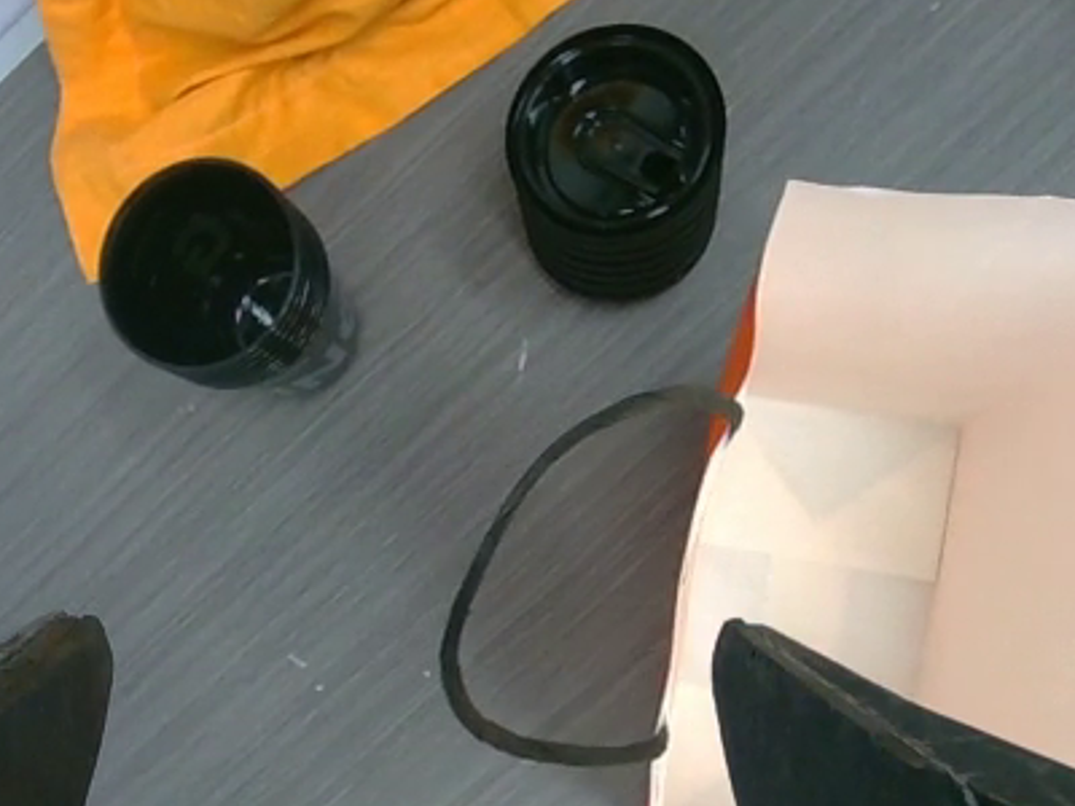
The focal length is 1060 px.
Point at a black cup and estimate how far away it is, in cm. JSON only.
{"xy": [219, 286], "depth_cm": 50.1}
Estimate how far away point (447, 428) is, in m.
0.53
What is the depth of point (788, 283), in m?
0.25
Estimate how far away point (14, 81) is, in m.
0.60
